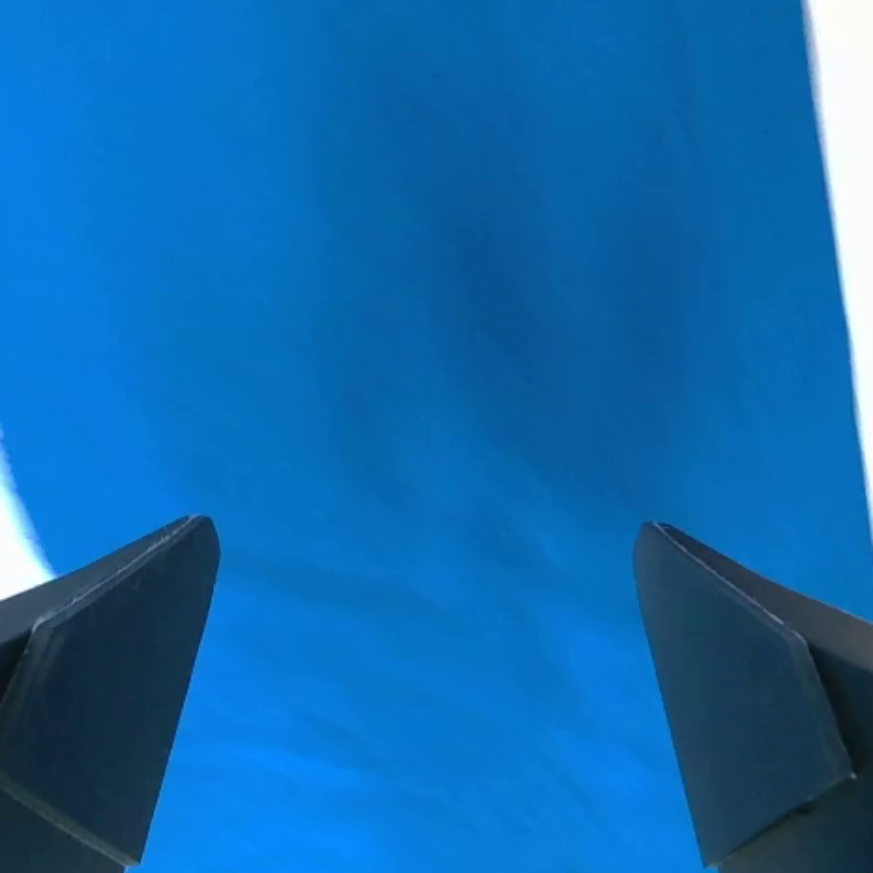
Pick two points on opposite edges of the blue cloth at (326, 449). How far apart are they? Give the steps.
Physical size ≈ 25.6 cm
Endpoints: (8, 449), (857, 449)
Size in pixels = 857 - 8 = 849 px
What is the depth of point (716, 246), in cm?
16.8
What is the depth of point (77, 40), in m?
0.195
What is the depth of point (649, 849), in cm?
22.8
